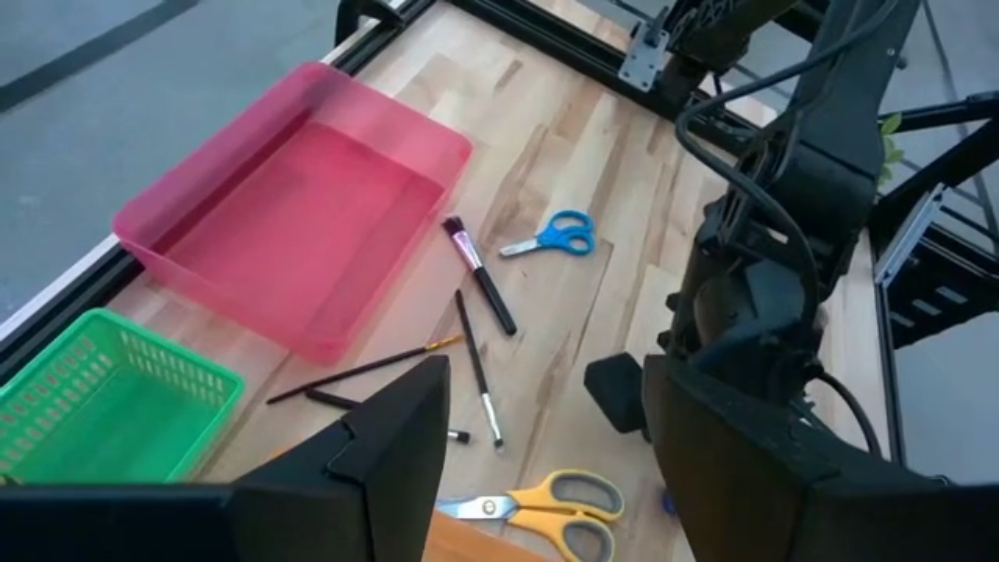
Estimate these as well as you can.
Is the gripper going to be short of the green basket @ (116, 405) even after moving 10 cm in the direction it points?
Yes.

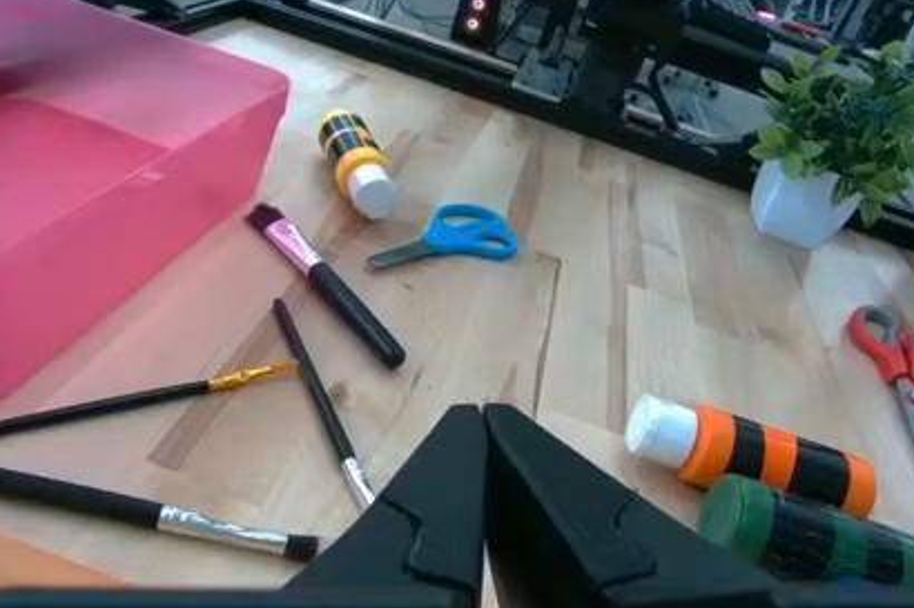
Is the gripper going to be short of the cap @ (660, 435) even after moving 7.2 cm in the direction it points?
Yes.

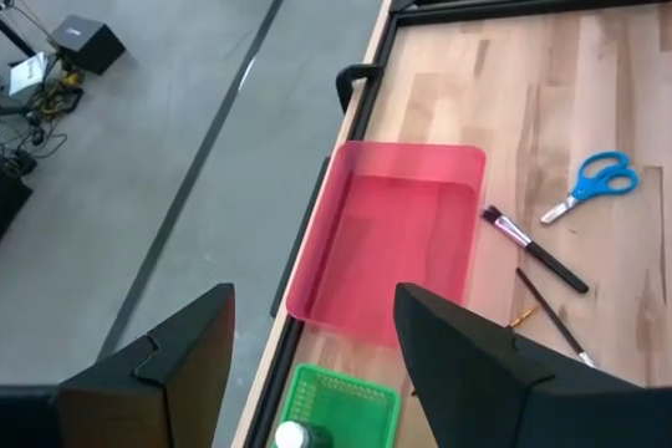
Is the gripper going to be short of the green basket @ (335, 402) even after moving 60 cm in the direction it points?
No.

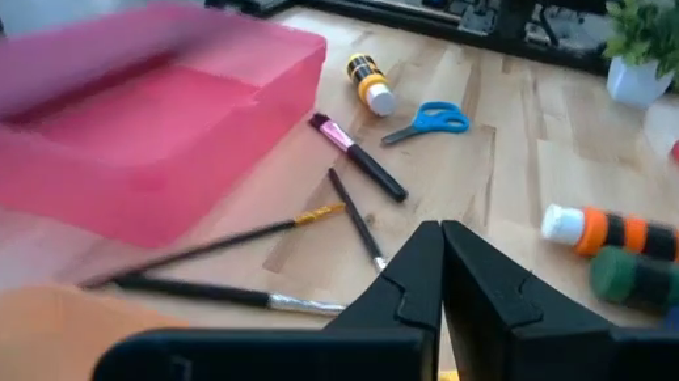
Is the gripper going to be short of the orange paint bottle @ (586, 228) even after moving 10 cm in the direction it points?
Yes.

